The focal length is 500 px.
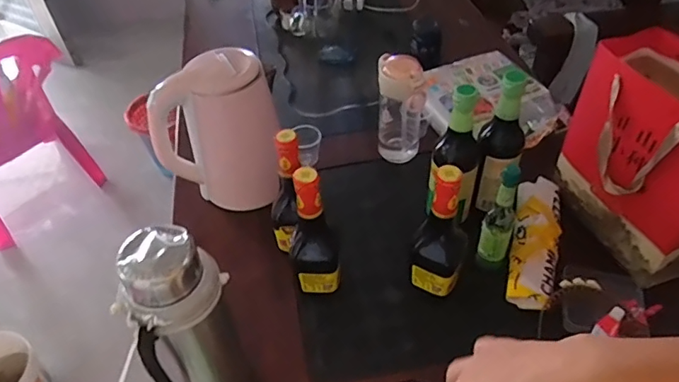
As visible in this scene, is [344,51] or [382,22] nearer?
[344,51]

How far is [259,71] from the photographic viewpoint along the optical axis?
0.753 meters

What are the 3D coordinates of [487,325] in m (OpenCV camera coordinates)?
(0.204, 0.184, 0.692)

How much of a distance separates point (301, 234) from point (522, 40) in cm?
124.6

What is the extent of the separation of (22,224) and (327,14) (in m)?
1.502

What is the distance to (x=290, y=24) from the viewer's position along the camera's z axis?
4.095 ft

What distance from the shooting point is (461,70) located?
3.287 ft

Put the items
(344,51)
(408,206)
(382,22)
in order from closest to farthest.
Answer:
(408,206), (344,51), (382,22)

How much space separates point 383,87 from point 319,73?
38.6 centimetres

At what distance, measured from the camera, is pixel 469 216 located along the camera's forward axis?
0.821 m

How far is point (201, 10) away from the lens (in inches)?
55.49

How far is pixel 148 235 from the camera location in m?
0.458

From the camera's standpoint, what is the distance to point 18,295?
1.513 m

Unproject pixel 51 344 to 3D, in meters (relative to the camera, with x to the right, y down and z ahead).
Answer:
(-0.820, 0.438, 1.431)

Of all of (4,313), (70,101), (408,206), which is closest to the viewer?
(408,206)

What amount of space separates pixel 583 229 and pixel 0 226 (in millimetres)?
1716

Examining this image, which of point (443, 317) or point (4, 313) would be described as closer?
point (443, 317)

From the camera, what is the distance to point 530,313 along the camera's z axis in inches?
27.01

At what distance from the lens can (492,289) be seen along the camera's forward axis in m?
0.714

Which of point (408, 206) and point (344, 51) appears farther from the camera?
point (344, 51)

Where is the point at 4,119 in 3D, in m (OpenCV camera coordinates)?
(-1.009, -0.214, 1.516)

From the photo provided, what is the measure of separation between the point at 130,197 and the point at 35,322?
552 millimetres

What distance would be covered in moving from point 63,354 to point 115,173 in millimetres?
830
